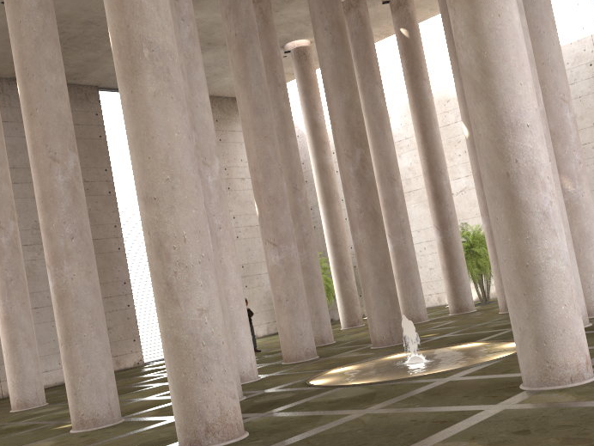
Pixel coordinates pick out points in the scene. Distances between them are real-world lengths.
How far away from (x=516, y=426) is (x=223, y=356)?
11.7 feet

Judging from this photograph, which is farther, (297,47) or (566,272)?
(297,47)

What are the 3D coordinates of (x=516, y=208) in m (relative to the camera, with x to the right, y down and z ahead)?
(2.50, -0.17, 8.63)

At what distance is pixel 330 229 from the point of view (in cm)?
2713

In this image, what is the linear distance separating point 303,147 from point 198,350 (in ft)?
86.0

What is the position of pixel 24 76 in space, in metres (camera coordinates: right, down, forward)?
(-4.55, -2.45, 12.84)

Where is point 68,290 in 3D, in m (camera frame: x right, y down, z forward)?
(-3.73, 1.09, 12.48)

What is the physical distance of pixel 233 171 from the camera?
32781mm

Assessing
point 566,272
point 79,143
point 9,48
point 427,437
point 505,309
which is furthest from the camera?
point 79,143

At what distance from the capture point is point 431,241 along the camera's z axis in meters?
30.2

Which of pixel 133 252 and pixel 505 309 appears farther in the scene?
pixel 133 252

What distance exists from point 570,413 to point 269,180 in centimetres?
1154

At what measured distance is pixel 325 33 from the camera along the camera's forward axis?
58.5ft

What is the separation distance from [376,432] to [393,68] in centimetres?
2478

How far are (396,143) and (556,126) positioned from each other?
1563cm

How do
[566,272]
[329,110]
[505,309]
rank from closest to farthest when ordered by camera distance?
1. [566,272]
2. [329,110]
3. [505,309]

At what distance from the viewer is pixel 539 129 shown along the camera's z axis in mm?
8788

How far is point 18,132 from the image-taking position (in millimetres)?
26051

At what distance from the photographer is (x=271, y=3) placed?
22345 millimetres

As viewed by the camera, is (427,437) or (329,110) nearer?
(427,437)

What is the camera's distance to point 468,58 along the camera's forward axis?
8944mm

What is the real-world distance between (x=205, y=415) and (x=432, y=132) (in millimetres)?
16947

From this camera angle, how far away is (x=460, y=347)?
1429 cm
